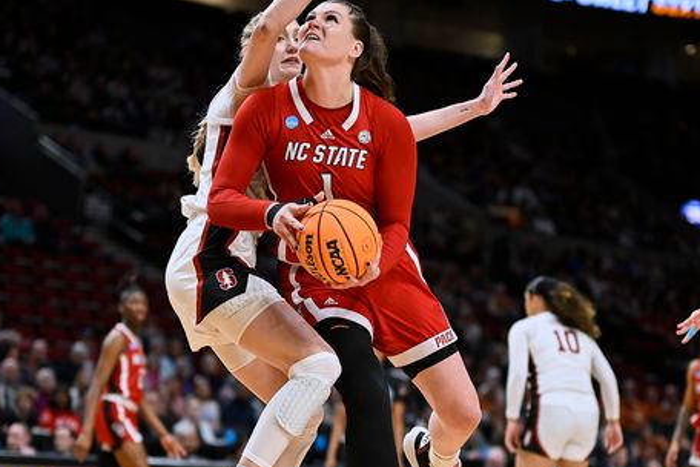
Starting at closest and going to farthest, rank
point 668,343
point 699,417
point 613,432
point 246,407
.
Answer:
point 613,432, point 699,417, point 246,407, point 668,343

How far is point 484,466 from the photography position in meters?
16.2

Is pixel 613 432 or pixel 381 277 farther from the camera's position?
pixel 613 432

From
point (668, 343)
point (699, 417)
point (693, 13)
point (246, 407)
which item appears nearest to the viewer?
point (699, 417)

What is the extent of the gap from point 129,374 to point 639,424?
10.6 meters

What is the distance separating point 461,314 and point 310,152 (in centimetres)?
1876

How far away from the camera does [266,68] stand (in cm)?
599

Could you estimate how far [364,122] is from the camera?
5.89 metres

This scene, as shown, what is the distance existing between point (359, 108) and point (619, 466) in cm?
1181

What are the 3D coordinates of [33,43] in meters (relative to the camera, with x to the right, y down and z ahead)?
(-6.03, -3.61, 29.35)

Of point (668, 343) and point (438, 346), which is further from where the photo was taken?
point (668, 343)

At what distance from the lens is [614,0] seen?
3709 centimetres

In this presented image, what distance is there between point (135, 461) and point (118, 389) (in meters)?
0.54

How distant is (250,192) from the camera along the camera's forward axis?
247 inches

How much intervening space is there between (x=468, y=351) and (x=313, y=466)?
856 centimetres

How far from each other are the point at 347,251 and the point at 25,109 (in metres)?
21.7

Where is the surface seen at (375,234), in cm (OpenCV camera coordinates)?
(9, 0, 538)

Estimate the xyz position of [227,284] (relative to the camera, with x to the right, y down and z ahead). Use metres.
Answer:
(-0.47, 0.20, 5.86)

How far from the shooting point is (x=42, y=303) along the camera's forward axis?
66.8 ft

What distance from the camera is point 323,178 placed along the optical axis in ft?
19.2

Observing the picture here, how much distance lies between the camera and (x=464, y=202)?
31.9 meters

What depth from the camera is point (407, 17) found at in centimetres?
3896
